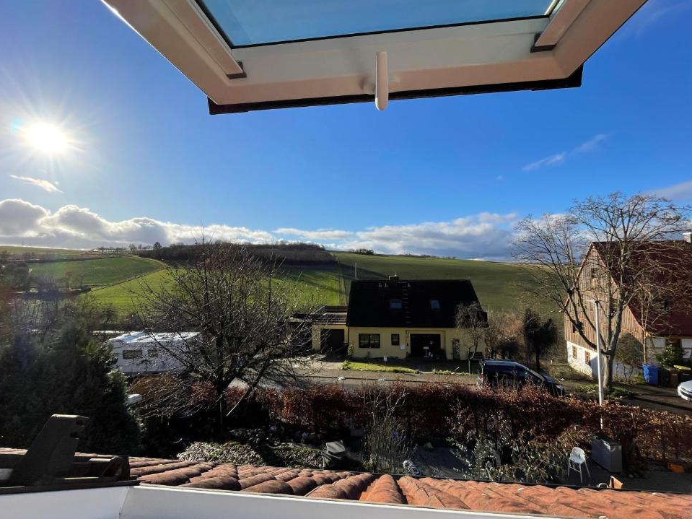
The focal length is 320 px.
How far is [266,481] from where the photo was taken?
128 cm

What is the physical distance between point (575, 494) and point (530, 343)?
1669 centimetres

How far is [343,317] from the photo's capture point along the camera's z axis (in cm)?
2097

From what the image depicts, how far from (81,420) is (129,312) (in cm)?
1077

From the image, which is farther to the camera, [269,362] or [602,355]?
[602,355]

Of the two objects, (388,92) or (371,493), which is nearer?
(388,92)

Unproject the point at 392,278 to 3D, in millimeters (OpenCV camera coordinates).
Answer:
(3316, 1338, 22215)

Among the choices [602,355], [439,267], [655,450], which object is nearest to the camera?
[655,450]

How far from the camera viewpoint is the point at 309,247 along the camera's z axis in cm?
3030

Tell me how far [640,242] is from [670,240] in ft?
4.72

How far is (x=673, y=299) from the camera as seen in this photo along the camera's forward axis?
11731 mm

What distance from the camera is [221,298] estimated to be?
763cm

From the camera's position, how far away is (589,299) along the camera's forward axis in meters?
14.0

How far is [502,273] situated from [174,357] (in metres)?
32.5

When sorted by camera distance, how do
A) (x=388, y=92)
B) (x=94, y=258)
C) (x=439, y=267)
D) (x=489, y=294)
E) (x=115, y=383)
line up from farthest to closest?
(x=439, y=267) → (x=489, y=294) → (x=94, y=258) → (x=115, y=383) → (x=388, y=92)

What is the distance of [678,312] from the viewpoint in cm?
1258

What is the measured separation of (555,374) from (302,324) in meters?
13.1

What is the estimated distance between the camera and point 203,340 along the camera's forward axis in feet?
24.6

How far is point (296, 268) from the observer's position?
24.9 m

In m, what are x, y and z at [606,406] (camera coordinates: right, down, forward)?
(5.70, 3.21, 6.87)

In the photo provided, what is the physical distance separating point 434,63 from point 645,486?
28.2 feet

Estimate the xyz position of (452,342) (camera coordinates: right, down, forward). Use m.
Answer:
(6.19, 4.85, 18.37)

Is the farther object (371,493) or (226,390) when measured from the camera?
(226,390)
